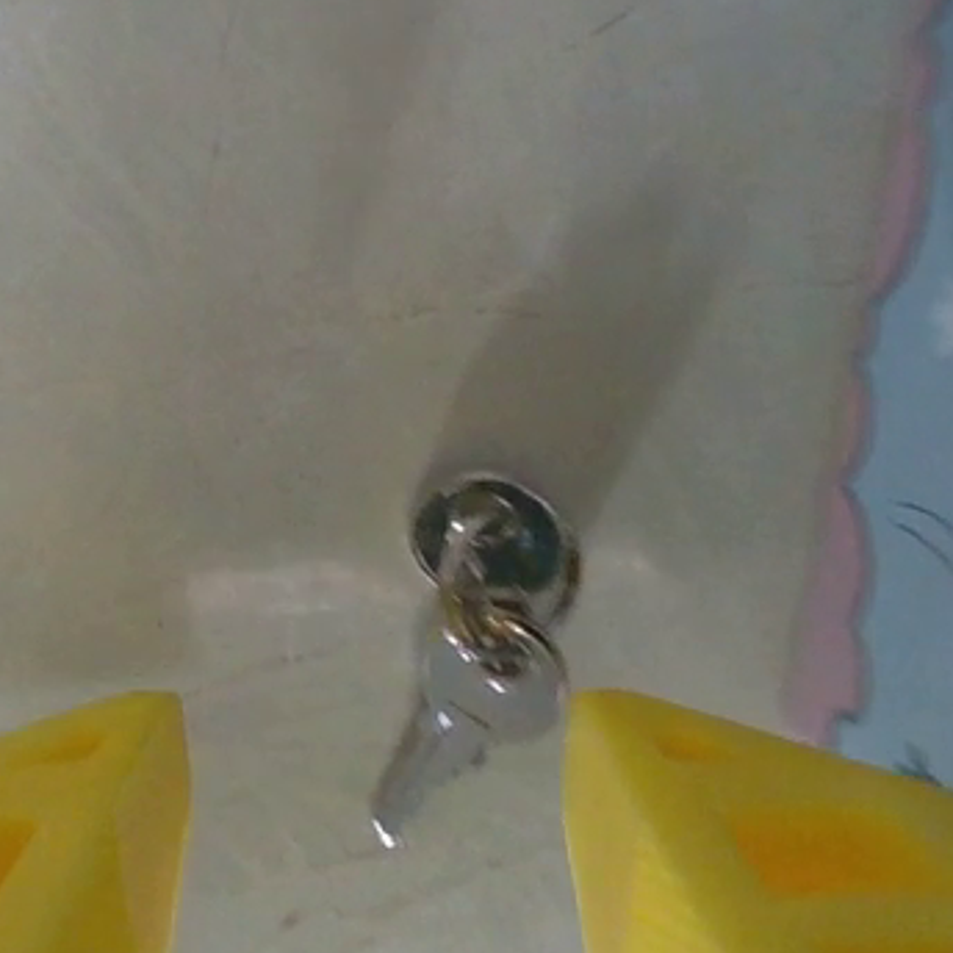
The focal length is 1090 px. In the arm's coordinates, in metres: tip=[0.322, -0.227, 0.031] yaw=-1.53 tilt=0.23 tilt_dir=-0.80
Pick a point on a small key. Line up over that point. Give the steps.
Small key: pixel (483, 693)
Going straight down, the gripper lands at: (351, 663)
Gap right in the picture ≈ 0.014 m
Gap up in the picture ≈ -0.005 m
Picture right, in the arm's axes = (cos(yaw), sin(yaw)) = (cos(-1.53), sin(-1.53)) = (0.041, -0.999)
Picture up, in the arm's axes = (-sin(yaw), cos(yaw)) = (0.999, 0.041)
Move = gap right × picture right + gap up × picture up = 0.014 × (0.041, -0.999) + (-0.005) × (0.999, 0.041) = (-0.004, -0.014) m
New position = tip + move = (0.322, -0.227) + (-0.004, -0.014) = (0.318, -0.241) m
Distance to move = √((-0.004)² + (-0.014)²) = 0.015 m
Lined up before moving (within 0.02 m)? 0.015 < 0.02, so yes
